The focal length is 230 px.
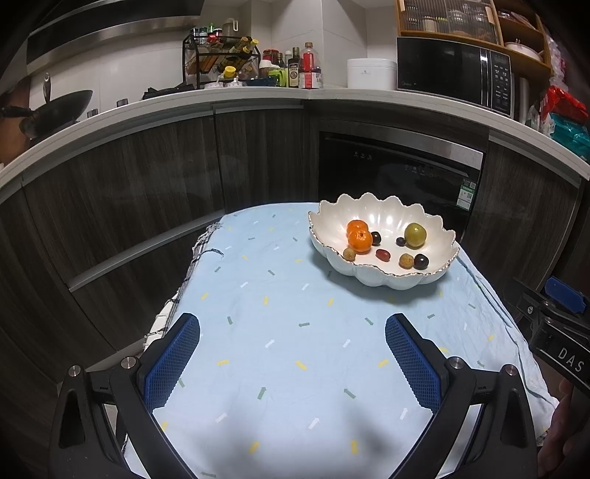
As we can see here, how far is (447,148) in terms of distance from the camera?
0.46 metres

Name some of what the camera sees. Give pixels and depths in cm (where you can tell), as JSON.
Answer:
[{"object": "white scalloped bowl", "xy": [435, 275], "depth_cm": 28.4}, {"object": "green fruit", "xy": [415, 234], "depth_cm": 40.2}, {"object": "blue cloth", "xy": [280, 331], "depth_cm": 28.7}, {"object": "wok", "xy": [62, 107]}]

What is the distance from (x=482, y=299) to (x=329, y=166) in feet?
2.28

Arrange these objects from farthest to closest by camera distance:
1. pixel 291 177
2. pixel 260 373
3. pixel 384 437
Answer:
pixel 291 177 → pixel 260 373 → pixel 384 437

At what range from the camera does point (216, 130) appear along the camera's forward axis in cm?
56.2

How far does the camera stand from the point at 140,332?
64.5 centimetres

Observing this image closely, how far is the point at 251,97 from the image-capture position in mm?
557

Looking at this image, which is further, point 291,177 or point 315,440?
point 291,177

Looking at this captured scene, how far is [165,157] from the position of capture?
498 mm

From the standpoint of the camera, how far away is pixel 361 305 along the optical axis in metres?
0.32

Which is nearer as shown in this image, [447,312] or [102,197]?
[447,312]

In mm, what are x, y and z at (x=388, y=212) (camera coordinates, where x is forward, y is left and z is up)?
(482, -223, 92)

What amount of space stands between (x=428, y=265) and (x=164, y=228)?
671mm

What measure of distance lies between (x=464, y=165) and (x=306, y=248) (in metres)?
0.49

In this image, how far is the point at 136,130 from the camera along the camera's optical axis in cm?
40.8

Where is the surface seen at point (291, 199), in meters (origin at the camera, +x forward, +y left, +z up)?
(0.893, -0.002, 0.209)

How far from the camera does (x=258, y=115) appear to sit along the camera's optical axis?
624 mm
